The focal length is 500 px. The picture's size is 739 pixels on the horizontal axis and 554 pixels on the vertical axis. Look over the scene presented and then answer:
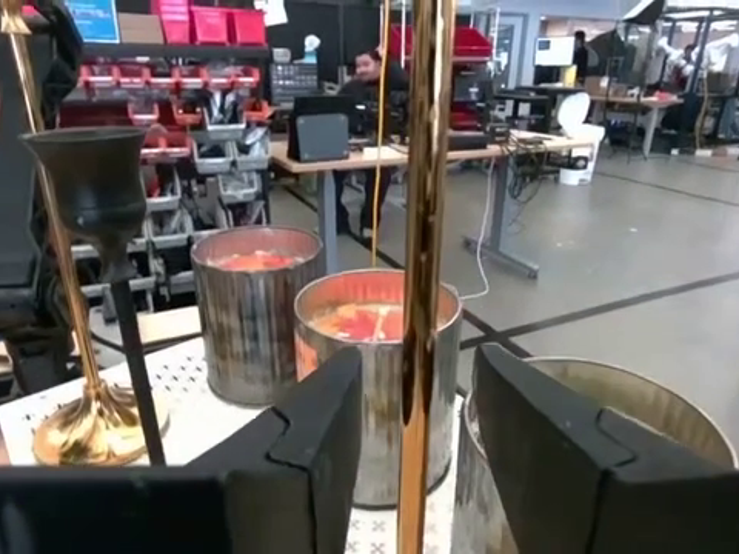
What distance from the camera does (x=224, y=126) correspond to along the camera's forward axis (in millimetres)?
1969

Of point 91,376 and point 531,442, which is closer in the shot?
point 531,442

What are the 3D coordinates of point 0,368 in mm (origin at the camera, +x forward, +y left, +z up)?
(559, 420, -104)

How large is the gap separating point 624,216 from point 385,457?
14.238 feet

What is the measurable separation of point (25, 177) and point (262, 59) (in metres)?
1.815

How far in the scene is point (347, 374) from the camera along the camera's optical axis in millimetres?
88

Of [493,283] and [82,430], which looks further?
[493,283]

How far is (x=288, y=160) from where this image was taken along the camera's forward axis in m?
2.144

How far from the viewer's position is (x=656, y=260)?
10.329 ft

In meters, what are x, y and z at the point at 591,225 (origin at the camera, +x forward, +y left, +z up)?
(3.797, -1.703, 0.395)

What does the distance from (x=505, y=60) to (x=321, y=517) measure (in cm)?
575.1

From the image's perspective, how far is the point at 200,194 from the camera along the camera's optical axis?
2035mm

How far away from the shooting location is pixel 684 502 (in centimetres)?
4.5

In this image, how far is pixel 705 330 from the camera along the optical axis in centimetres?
235.0

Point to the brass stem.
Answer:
(422, 245)

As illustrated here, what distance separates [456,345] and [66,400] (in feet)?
0.769

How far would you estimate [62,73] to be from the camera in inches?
19.87

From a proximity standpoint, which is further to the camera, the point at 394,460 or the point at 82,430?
the point at 82,430
